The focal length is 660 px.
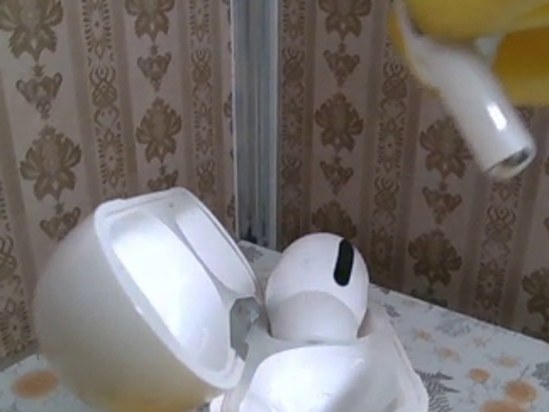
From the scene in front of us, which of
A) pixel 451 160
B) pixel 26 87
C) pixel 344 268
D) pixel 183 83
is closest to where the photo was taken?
pixel 344 268

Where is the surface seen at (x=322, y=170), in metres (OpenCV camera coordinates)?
(0.061, -0.044, 0.835)

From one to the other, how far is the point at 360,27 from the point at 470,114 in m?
0.704

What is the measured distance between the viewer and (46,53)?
2.040ft

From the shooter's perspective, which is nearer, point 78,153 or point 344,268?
point 344,268

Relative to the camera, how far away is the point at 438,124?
0.719m

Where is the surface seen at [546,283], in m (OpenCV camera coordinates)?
(0.295, 0.084, 0.695)

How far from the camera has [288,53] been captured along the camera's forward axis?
814 millimetres

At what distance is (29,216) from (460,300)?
19.00 inches

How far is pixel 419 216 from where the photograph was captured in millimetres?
769

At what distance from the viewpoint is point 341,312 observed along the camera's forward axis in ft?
0.279

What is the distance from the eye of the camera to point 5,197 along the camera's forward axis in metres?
0.621

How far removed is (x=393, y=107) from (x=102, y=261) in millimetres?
716

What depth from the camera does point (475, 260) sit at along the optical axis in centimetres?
74.0

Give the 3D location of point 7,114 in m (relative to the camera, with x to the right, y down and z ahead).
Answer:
(-0.236, -0.080, 0.604)

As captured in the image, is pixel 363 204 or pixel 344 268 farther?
pixel 363 204

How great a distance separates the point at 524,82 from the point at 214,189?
775 mm

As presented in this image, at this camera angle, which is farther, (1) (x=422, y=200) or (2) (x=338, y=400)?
(1) (x=422, y=200)

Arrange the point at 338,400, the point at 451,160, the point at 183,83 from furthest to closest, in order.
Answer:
the point at 183,83, the point at 451,160, the point at 338,400

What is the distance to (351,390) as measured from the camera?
7.1cm

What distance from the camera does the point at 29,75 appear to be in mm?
612

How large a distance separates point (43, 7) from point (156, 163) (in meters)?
0.215

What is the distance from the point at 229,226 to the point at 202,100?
18.3 cm
